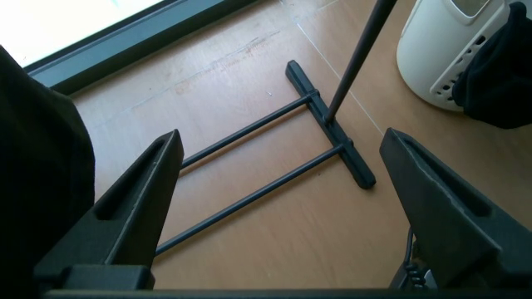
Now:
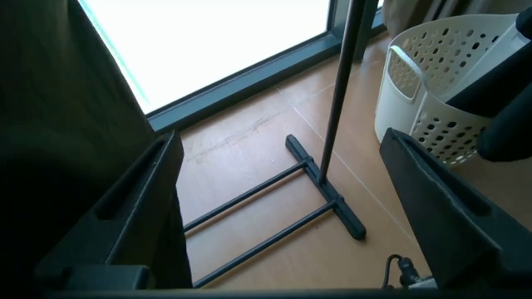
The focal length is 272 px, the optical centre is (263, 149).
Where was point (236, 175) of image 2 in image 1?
[226, 110]
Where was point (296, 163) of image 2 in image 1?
[298, 97]
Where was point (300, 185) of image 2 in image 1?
[302, 124]
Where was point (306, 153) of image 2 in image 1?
[311, 85]
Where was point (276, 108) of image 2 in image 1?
[275, 24]
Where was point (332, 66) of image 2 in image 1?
out of view
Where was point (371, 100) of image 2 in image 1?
[396, 17]
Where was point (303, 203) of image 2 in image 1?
[305, 146]
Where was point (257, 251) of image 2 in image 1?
[250, 200]
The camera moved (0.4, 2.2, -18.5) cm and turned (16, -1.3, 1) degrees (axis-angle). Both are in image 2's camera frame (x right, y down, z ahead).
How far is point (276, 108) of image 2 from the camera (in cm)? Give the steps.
In image 1: (275, 24)
Lens distortion: small
Corrected for the turn = (275, 24) rotated by (-16, 1.3, -1) degrees = (279, 107)
Disparity in x = 279 - 276 = 3 px, too small to triangulate
Estimated depth ≈ 132.3 cm
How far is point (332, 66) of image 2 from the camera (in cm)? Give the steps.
In image 1: out of view, so can't triangulate
Estimated depth ≈ 146.8 cm
